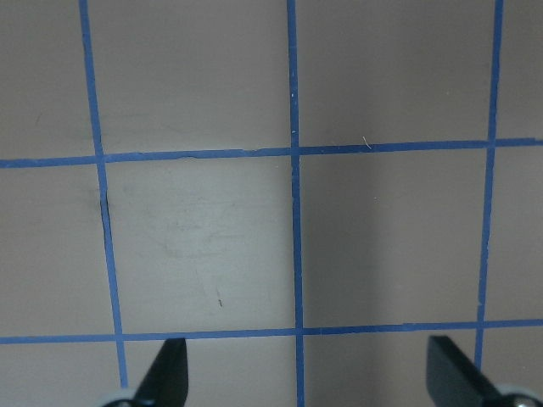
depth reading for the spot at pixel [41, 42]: 460 mm.
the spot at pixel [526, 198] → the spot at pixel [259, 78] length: 366 mm.
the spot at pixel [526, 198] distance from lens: 494 mm.
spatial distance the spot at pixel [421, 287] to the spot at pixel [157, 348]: 360 mm.
